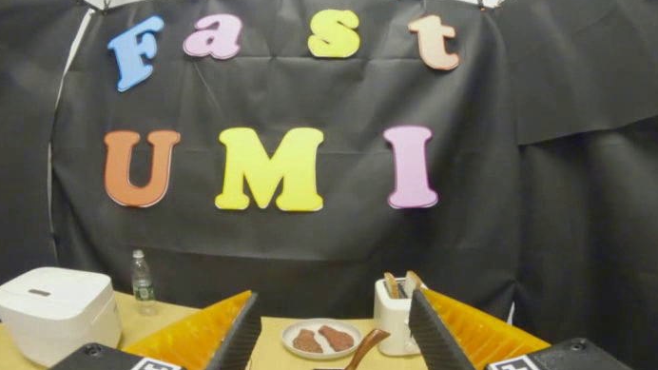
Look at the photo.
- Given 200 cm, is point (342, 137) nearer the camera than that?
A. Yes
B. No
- A.
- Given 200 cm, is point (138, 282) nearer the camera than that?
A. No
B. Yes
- B.
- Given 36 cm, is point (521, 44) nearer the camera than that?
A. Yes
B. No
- B.
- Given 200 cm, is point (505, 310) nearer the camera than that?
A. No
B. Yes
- B.
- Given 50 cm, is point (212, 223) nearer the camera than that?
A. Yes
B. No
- B.
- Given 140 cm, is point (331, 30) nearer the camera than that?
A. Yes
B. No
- A.
